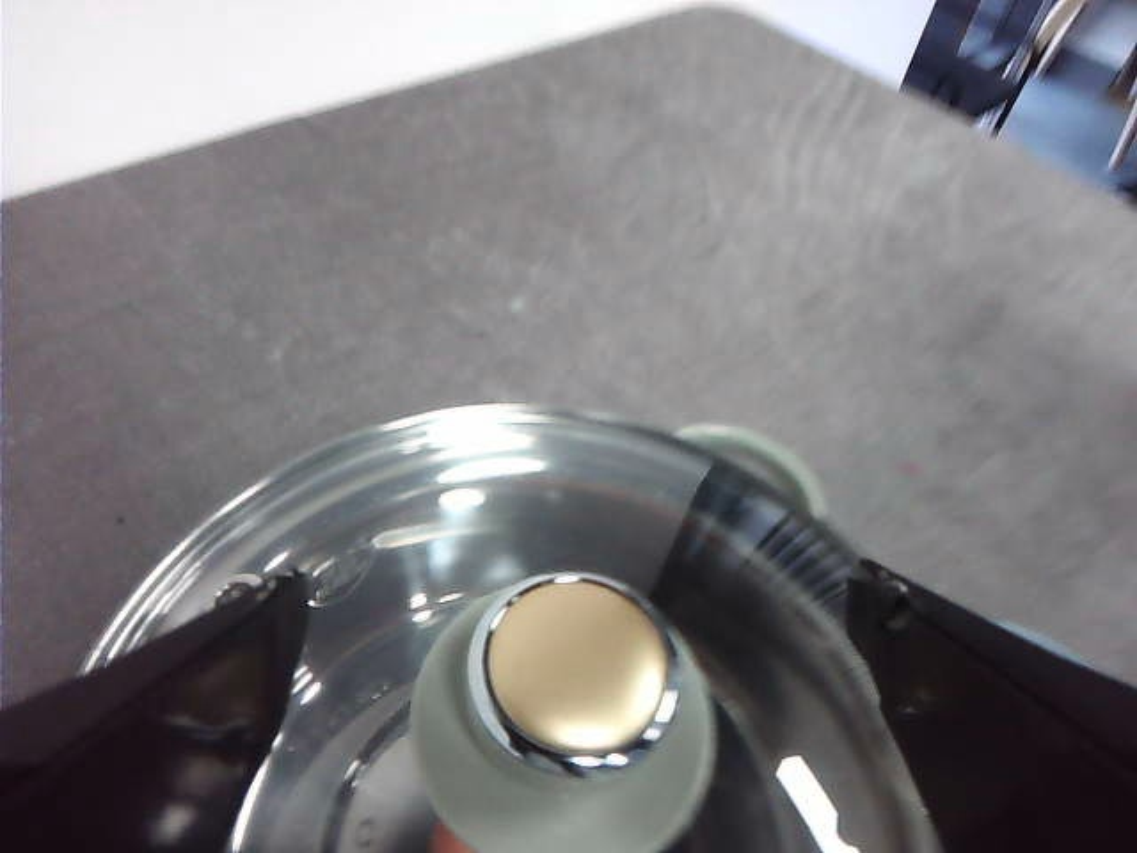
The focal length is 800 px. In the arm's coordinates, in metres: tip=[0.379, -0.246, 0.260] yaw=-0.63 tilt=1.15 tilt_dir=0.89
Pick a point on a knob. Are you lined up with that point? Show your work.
Knob: pixel (572, 667)
Spot straight below the gripper: (558, 720)
Offset right in the image ≈ 0.003 m
Offset up in the image ≈ 0.011 m
Image right, in the arm's axes = (cos(yaw), sin(yaw)) = (cos(-0.63), sin(-0.63)) = (0.808, -0.589)
Image up, in the arm's axes = (-sin(yaw), cos(yaw)) = (0.589, 0.808)
Move = offset right · image right + offset up · image up = 0.003 · (0.808, -0.589) + 0.011 · (0.589, 0.808) = (0.009, 0.007) m
New position = tip + move = (0.379, -0.246) + (0.009, 0.007) = (0.388, -0.239) m
Length of the move = √(0.009² + 0.007²) = 0.011 m
Lined up (within 0.02 m)? 0.011 < 0.02, so yes
